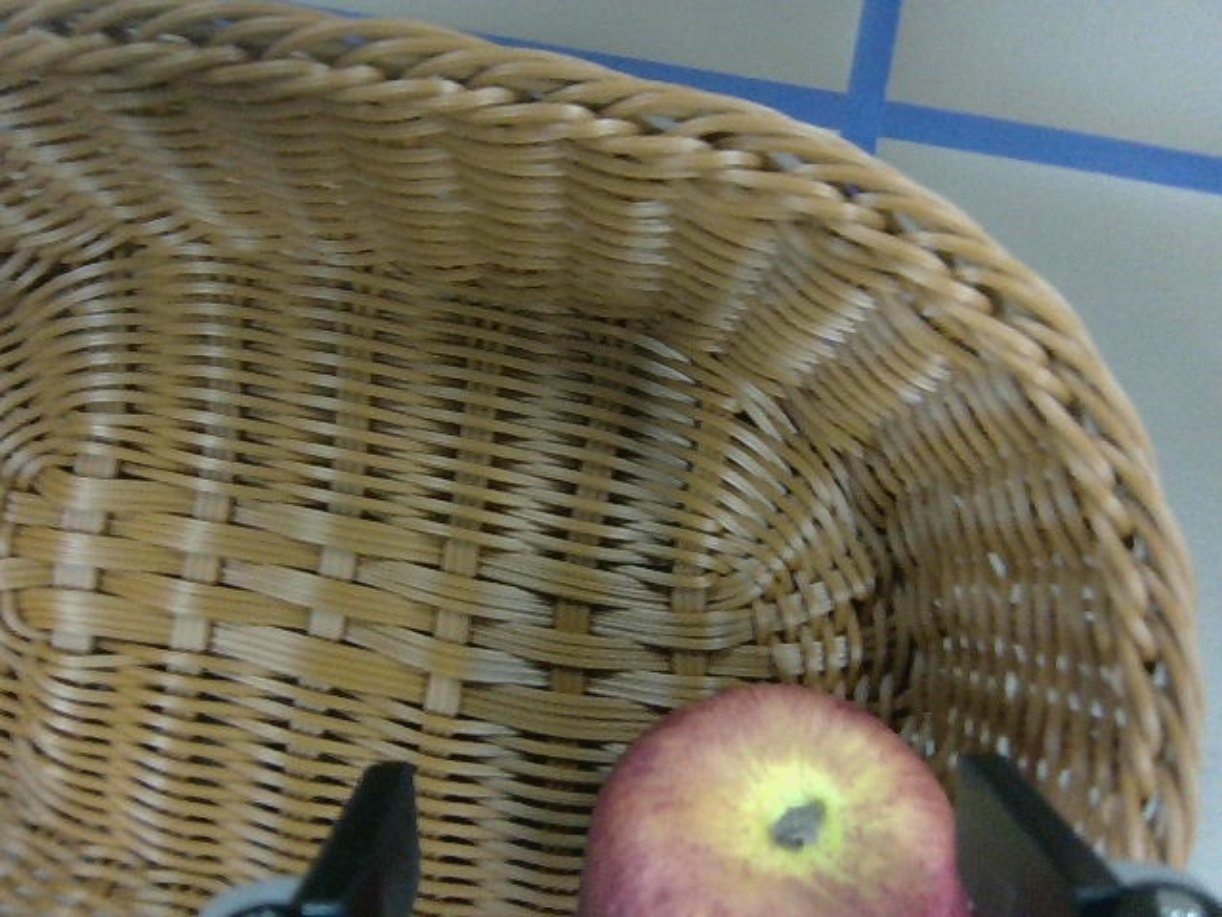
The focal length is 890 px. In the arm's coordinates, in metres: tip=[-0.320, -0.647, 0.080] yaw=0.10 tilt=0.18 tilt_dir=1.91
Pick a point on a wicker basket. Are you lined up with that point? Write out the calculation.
Wicker basket: at (482, 402)
Spot straight below the gripper: (677, 740)
Error right in the image: about -0.048 m
Error up in the image: about 0.077 m
Image right, in the arm's axes = (cos(yaw), sin(yaw)) = (cos(0.10), sin(0.10)) = (0.995, 0.100)
Image up, in the arm's axes = (-sin(yaw), cos(yaw)) = (-0.100, 0.995)
Move = error right * image right + error up * image up = -0.048 * (0.995, 0.100) + 0.077 * (-0.100, 0.995) = (-0.055, 0.072) m
New position = tip + move = (-0.320, -0.647) + (-0.055, 0.072) = (-0.375, -0.575) m
Distance to move = sqrt((-0.055)^2 + 0.072^2) = 0.091 m
Lined up (within 0.02 m)? 0.091 >= 0.02, so no
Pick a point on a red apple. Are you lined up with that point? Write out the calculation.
Red apple: at (770, 801)
Spot straight below the gripper: (677, 740)
Error right in the image: about 0.018 m
Error up in the image: about -0.011 m
Image right, in the arm's axes = (cos(yaw), sin(yaw)) = (cos(0.10), sin(0.10)) = (0.995, 0.100)
Image up, in the arm's axes = (-sin(yaw), cos(yaw)) = (-0.100, 0.995)
Move = error right * image right + error up * image up = 0.018 * (0.995, 0.100) + (-0.011) * (-0.100, 0.995) = (0.019, -0.009) m
New position = tip + move = (-0.320, -0.647) + (0.019, -0.009) = (-0.301, -0.656) m
Distance to move = sqrt(0.019^2 + (-0.009)^2) = 0.021 m
Lined up (within 0.02 m)? 0.021 >= 0.02, so no
